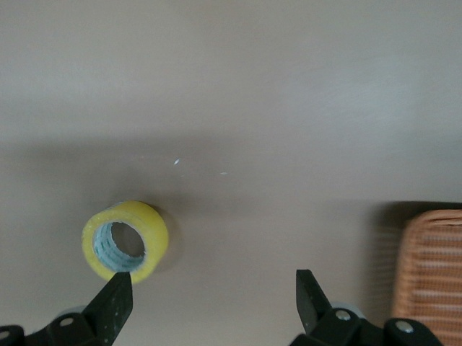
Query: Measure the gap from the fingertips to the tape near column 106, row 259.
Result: 26.0 centimetres
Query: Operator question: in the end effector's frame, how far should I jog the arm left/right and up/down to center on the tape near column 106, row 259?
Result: 15.4 centimetres left, 7.5 centimetres down
